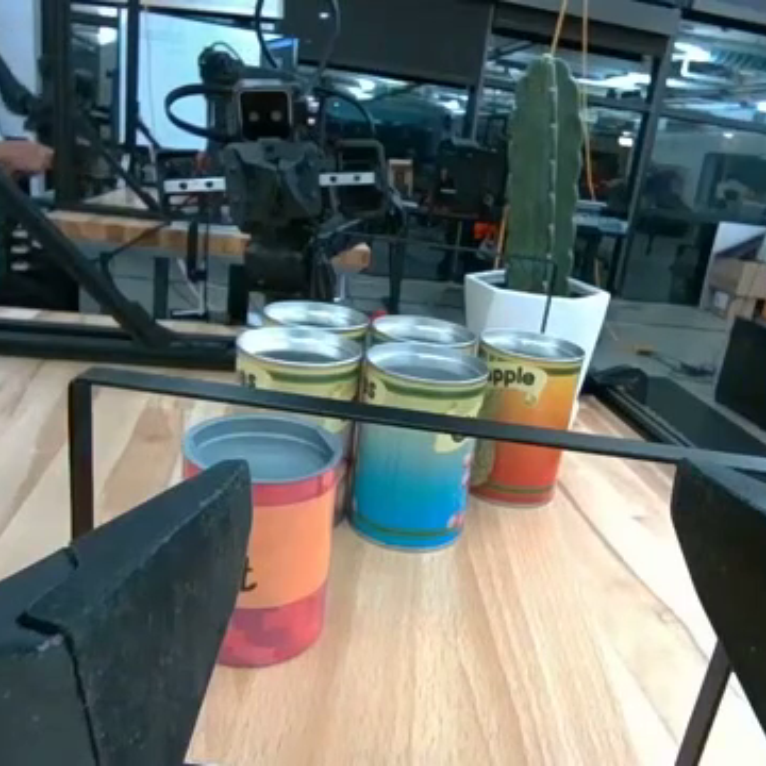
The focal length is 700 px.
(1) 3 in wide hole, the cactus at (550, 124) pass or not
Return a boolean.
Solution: True
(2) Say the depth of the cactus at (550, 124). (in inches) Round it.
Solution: Roughly 24 in.
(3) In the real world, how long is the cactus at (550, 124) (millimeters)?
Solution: I'd put the cactus at (550, 124) at 204 mm.
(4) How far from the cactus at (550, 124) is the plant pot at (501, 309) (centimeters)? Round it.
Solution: I get 17 cm.
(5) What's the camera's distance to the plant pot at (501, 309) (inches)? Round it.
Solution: It's roughly 25 in from the lens.
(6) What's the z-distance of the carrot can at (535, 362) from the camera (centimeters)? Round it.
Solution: Roughly 42 cm from the viewpoint.
